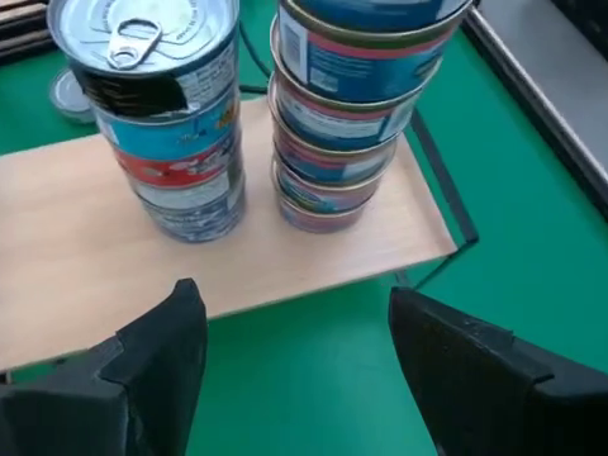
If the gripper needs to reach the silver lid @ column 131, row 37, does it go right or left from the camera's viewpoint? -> Left
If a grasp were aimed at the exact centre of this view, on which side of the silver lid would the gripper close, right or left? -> Right
